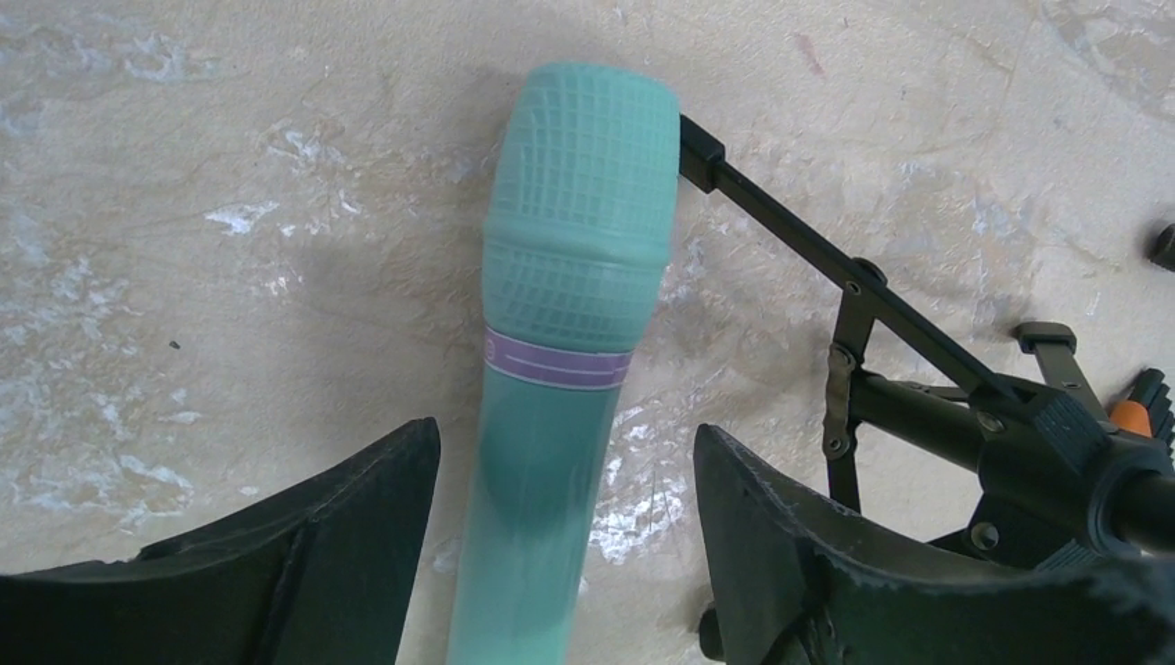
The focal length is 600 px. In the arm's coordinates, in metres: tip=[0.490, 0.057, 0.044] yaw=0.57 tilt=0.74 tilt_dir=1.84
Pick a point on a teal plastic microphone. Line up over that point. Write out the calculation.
Teal plastic microphone: at (585, 179)
Where the gripper would land: (565, 433)
Offset right in the image ≈ 0.000 m
Offset up in the image ≈ 0.059 m
Image right, in the arm's axes = (cos(yaw), sin(yaw)) = (cos(0.57), sin(0.57)) = (0.842, 0.540)
Image up, in the arm's axes = (-sin(yaw), cos(yaw)) = (-0.540, 0.842)
Move = offset right × image right + offset up × image up = 0.000 × (0.842, 0.540) + 0.059 × (-0.540, 0.842) = (-0.032, 0.050) m
New position = tip + move = (0.490, 0.057) + (-0.032, 0.050) = (0.458, 0.107) m
Length of the move = √((-0.032)² + 0.050²) = 0.059 m
Lined up before moving (within 0.02 m)? 0.059 ≥ 0.02, so no
